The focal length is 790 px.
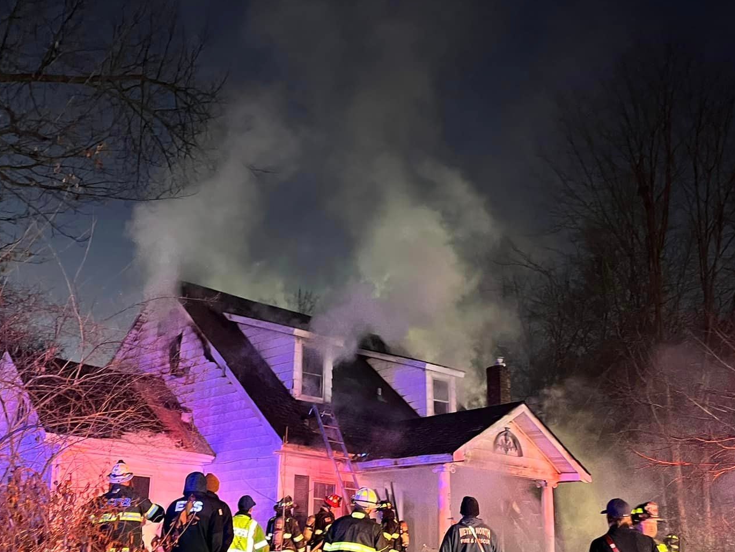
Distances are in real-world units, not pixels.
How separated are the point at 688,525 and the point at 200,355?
12062mm

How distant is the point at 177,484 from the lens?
16.1 meters

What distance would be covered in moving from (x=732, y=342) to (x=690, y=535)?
4.69 meters

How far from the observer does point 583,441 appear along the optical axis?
27.3 m

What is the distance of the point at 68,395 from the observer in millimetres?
9641

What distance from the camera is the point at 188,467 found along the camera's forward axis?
16.2 metres

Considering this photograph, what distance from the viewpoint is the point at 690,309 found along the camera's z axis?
2220 centimetres

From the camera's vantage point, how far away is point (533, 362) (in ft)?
104

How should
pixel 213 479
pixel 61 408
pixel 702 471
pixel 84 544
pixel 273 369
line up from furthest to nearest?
pixel 273 369 → pixel 702 471 → pixel 61 408 → pixel 213 479 → pixel 84 544

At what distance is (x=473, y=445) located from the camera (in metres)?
16.6

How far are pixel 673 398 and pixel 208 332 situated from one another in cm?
1314

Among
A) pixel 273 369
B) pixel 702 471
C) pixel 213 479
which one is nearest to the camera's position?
pixel 213 479

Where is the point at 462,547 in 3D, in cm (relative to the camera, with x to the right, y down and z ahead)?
(95, 271, 769)

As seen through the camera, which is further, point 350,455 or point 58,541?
point 350,455

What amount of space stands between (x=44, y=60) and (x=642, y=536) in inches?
378

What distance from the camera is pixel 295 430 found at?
16.5m

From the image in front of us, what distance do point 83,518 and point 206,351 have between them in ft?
44.5

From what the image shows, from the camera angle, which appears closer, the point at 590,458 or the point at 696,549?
the point at 696,549

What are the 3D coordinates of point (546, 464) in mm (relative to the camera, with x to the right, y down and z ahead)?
(4447, 4694, 19251)

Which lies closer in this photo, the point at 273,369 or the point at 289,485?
the point at 289,485

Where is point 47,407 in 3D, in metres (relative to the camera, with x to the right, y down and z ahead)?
(-4.26, 1.76, 10.41)

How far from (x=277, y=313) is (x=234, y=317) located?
2.83 metres

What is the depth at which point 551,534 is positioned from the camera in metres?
18.5
